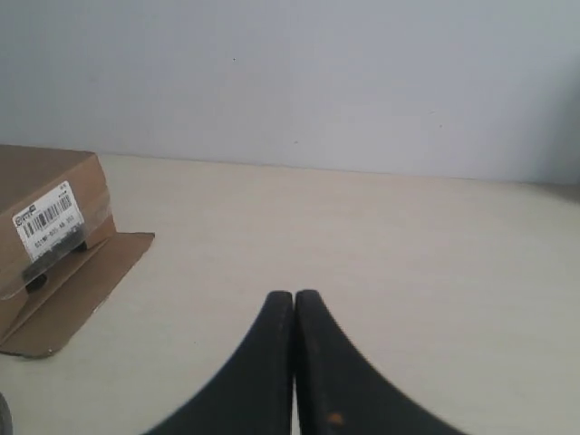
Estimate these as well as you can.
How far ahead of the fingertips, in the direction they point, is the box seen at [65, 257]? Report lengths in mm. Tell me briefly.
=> Close to 294 millimeters.
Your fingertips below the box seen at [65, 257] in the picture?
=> Yes.
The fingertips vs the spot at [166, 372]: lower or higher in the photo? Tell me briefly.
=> The fingertips are higher in the photo.
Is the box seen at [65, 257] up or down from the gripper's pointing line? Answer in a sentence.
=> You'd move down.
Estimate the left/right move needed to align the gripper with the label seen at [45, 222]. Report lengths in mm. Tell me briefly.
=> From here, 211 millimeters to the left.
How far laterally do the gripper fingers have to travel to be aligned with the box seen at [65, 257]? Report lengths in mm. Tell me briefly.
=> About 216 millimeters to the left.
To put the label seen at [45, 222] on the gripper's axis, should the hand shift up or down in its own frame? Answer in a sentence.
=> It's down in the gripper's frame.
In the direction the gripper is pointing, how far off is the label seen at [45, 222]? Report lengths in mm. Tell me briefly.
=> Still 264 millimeters.
